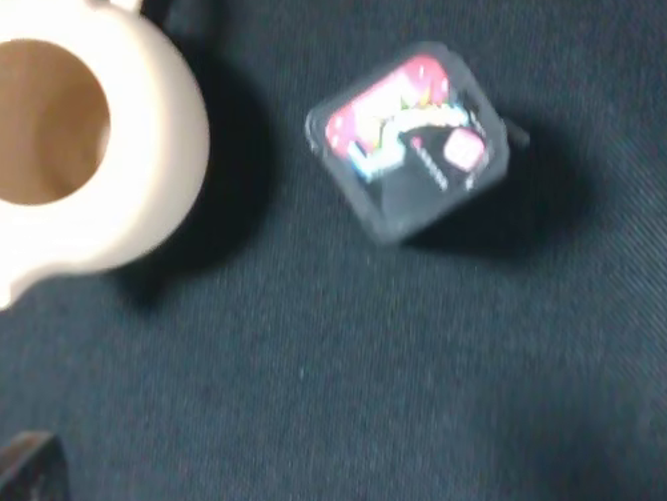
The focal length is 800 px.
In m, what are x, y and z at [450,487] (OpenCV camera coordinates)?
(0.043, 0.086, 0.289)

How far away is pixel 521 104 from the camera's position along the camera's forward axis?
28.5cm

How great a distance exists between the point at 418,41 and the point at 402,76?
0.087 m

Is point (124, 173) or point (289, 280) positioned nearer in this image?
point (124, 173)

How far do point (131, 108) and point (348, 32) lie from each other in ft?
0.296

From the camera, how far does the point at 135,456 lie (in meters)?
0.295

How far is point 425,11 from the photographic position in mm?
287

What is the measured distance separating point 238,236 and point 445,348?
8.5 cm

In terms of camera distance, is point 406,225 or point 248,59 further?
point 248,59

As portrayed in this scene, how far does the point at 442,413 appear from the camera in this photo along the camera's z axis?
0.289m

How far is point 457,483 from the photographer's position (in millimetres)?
289

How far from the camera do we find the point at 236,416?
0.962 ft

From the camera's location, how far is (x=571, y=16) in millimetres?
284

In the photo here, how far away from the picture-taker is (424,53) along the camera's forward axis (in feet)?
0.673

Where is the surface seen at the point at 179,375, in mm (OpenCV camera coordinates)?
(-57, 46, 294)

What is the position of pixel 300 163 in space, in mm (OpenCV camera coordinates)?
(-12, -31, 291)

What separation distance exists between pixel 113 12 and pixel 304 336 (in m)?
0.125

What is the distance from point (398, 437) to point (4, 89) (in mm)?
174

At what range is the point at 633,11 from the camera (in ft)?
0.927

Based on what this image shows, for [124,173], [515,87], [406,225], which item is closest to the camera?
[406,225]

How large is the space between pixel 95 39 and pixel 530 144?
14.8cm

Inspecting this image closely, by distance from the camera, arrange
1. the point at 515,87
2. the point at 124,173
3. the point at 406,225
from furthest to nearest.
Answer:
the point at 515,87 > the point at 124,173 > the point at 406,225

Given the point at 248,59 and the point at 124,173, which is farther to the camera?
the point at 248,59
